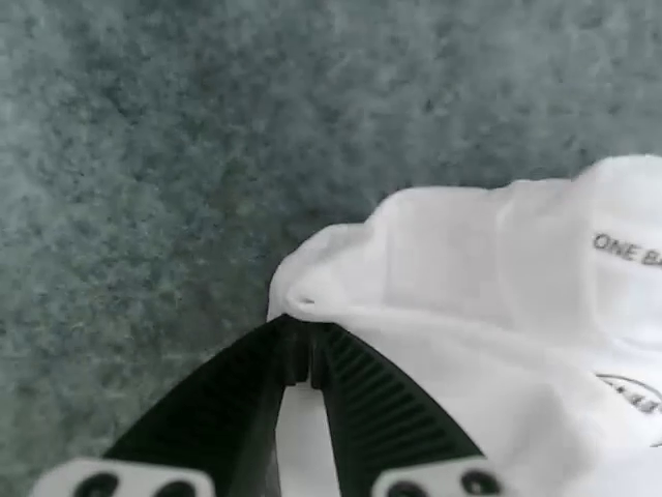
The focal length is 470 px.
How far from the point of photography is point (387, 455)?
0.275 ft

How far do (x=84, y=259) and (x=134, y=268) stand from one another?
0.012 m

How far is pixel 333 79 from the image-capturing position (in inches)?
4.36

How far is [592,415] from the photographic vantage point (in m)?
0.122

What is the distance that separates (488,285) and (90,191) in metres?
0.099

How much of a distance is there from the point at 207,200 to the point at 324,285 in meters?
0.036

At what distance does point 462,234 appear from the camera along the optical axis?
4.56 inches

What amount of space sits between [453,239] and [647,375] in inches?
2.40

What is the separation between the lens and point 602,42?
0.380 feet

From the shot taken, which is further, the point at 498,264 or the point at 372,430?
the point at 498,264

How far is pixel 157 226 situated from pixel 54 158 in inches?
1.07

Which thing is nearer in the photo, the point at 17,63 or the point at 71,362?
the point at 17,63

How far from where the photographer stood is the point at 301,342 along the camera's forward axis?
119mm

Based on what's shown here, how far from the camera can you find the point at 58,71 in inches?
4.09

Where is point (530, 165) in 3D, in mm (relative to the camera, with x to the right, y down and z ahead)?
(49, -22, 122)

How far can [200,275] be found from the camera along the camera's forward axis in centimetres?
12.0

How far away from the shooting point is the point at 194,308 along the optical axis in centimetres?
12.2

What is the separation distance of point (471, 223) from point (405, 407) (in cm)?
4.8

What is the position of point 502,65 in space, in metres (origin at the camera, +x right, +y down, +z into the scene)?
(0.039, -0.045, 0.115)

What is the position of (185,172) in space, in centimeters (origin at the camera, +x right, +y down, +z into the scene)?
(-3.8, -1.9, 11.3)
